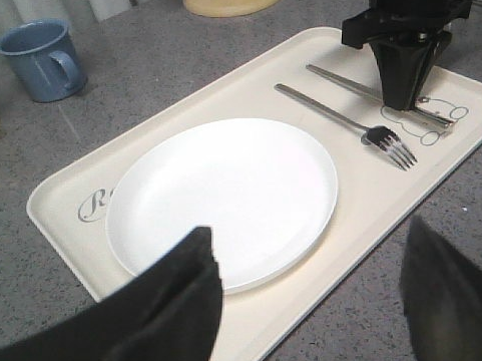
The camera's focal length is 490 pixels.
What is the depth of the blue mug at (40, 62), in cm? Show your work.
Physical span ≈ 9.3 cm
Opposite edges: (26, 23), (54, 100)
Apparent span = √((54 - 26)² + (100 - 23)²) = 82 px
Distance = focal length · physical span / apparent span = 490 · 9.3 / 82 = 55.6 cm
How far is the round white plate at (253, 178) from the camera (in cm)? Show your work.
Physical span ≈ 18.1 cm
Opposite edges: (120, 181), (327, 222)
Apparent span = √((327 - 120)² + (222 - 181)²) = 211 px
Distance = focal length · physical span / apparent span = 490 · 18.1 / 211 = 42.0 cm
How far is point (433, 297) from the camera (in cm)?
10.0
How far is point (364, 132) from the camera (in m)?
0.457
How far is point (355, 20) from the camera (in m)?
0.396
